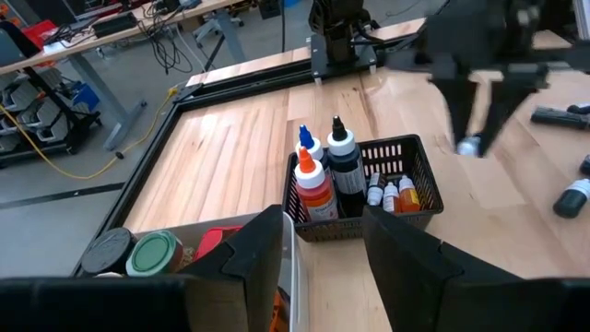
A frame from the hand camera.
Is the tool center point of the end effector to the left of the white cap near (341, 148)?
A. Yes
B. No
A
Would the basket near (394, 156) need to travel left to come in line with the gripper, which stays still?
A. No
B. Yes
B
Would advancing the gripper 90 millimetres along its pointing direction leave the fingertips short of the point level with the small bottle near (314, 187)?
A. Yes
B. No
A
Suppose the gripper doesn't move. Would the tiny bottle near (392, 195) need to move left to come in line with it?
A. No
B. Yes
B
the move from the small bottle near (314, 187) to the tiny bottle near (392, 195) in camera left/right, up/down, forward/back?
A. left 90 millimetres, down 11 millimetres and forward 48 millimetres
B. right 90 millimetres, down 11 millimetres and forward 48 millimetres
B
